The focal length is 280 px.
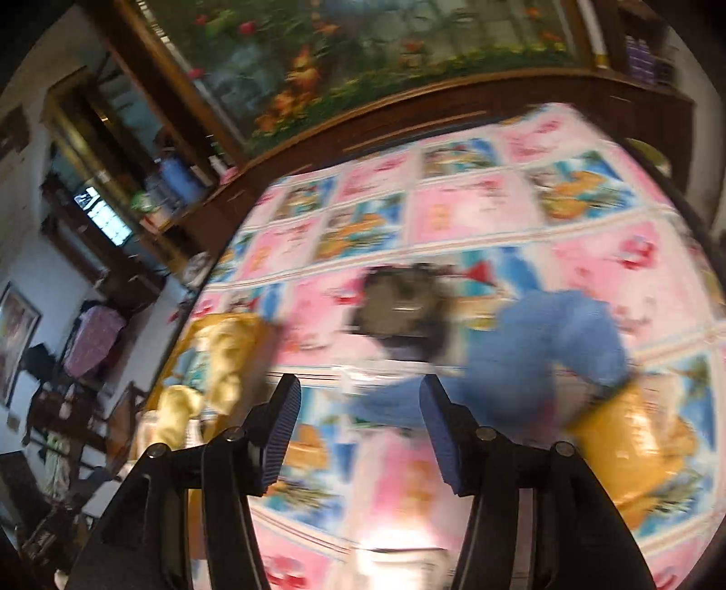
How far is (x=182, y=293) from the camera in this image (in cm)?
258.0

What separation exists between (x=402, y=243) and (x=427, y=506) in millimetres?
266

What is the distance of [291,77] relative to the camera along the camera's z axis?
0.905 m

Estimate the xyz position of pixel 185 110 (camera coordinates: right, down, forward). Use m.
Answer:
(-1.016, -1.158, 1.088)

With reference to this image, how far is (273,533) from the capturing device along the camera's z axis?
0.573 feet

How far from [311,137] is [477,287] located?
1210 mm

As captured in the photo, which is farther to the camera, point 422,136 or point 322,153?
point 322,153

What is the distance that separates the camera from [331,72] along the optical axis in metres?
0.894

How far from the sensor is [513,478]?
0.177 feet

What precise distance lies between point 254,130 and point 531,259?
4.861 feet

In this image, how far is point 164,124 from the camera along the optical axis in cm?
102.7

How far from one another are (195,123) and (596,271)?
186.2 cm

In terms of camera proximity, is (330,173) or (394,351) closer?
(394,351)

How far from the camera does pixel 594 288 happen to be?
6.93 inches

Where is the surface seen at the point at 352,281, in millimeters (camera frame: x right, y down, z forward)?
(-8, -30, 314)

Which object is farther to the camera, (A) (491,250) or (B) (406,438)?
(A) (491,250)

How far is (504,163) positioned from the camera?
32.4 cm
